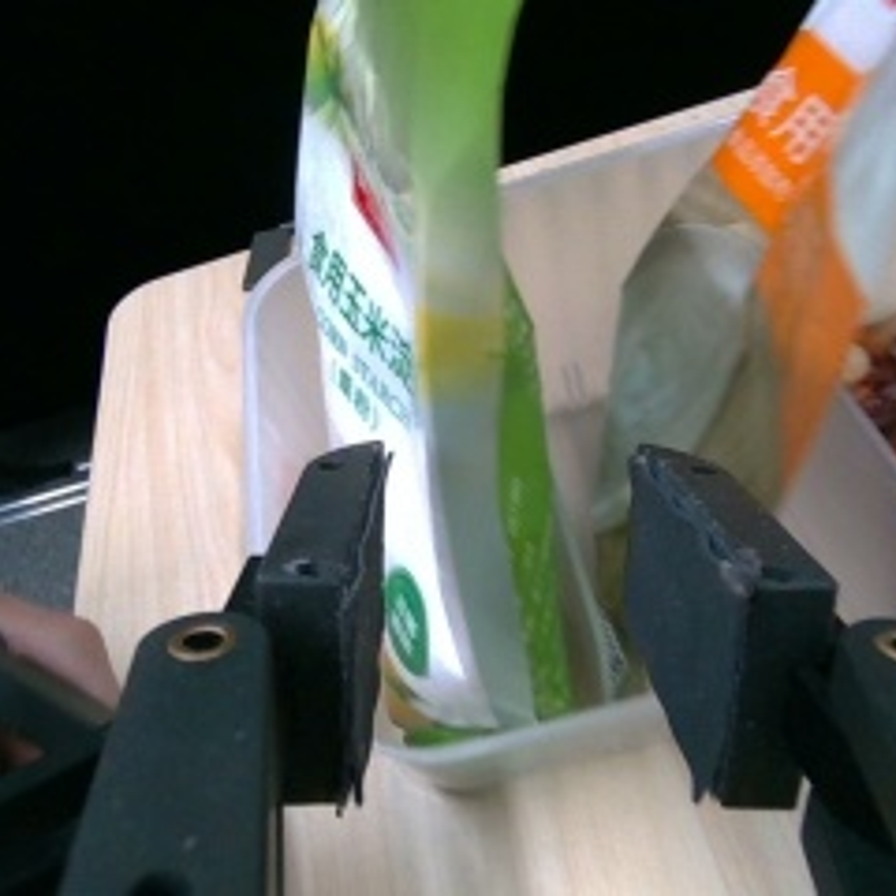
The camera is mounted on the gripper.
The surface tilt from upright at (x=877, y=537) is 7 degrees.
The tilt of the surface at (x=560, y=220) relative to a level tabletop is 84 degrees.
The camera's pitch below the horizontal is 50 degrees.
